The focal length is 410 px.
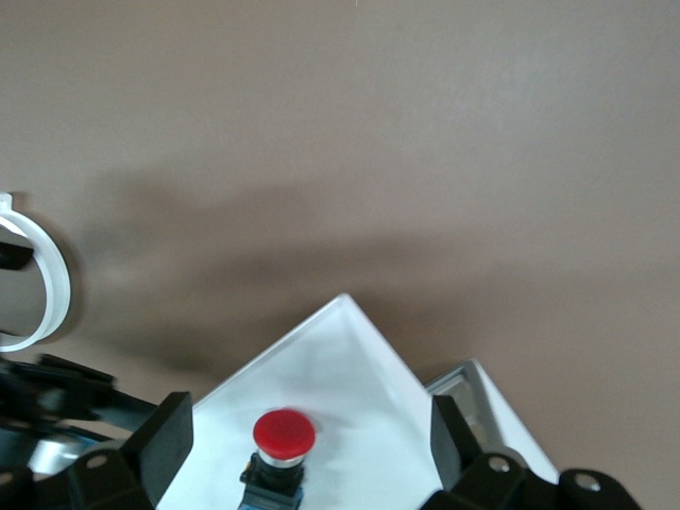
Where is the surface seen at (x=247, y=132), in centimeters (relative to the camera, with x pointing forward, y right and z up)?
(38.6, -9.0, 11.7)

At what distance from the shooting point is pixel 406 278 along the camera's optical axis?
15.40 inches

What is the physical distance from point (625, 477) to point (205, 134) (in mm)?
525

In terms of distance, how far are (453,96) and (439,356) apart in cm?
24.1

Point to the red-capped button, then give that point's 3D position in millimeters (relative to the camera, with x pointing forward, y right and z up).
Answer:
(284,434), at (252, -36, -109)

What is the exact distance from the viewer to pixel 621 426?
0.387m

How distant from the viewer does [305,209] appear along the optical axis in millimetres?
393

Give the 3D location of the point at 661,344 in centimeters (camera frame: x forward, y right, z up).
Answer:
(36.7, 28.7, -7.9)

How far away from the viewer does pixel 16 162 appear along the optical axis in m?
0.432

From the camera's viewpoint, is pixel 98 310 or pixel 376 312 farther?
pixel 98 310

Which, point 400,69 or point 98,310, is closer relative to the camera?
point 400,69

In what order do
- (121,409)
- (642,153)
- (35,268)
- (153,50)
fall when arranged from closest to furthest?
(121,409)
(642,153)
(153,50)
(35,268)

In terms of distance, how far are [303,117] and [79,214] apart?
10.37 inches

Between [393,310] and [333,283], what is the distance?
0.065 meters

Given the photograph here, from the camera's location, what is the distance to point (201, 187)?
1.328ft

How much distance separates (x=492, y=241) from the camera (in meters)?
0.372

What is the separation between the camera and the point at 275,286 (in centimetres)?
41.4

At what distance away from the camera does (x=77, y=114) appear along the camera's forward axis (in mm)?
410
